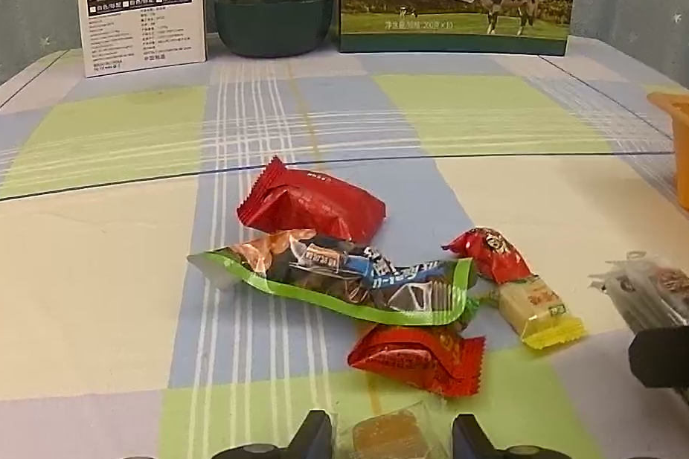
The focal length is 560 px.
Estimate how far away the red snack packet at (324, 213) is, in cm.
26.9
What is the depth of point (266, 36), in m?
0.508
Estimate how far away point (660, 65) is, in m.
0.846
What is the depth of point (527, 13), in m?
0.562
